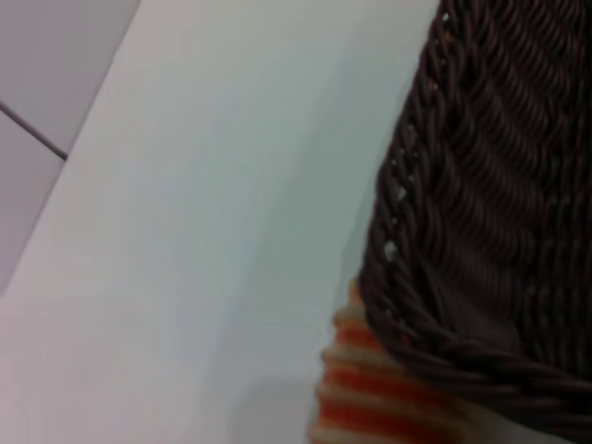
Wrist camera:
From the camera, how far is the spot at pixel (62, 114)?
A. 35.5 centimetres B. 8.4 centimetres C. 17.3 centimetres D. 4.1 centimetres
A.
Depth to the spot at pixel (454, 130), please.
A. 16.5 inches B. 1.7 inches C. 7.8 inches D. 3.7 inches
C.
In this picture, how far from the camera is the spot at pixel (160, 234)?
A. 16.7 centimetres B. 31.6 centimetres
B.
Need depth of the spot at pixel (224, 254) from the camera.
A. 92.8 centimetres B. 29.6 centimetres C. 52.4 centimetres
B.
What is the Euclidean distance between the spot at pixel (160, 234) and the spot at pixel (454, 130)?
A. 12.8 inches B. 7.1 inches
B.
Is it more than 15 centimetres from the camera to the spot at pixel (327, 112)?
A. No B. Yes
B.
